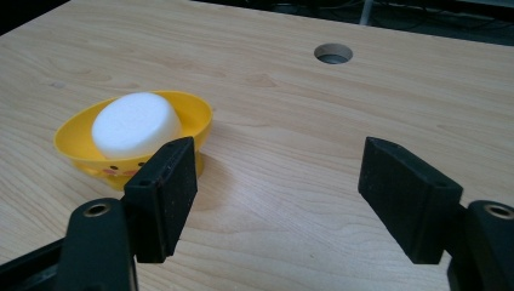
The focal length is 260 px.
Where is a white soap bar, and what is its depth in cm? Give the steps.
Location: (136, 124)
Endpoints: (96, 145), (171, 108)
Span in pixels = √((171 - 96)² + (145 - 108)²) = 84 px
Physical span ≈ 6.1 cm
Depth = focal length × physical span / span in pixels = 260 × 6.1 / 84 = 18.9 cm
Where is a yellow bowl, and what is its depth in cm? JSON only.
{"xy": [74, 143], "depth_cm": 21.5}
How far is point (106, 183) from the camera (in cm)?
24.4
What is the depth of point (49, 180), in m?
0.25
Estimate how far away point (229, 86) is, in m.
0.32
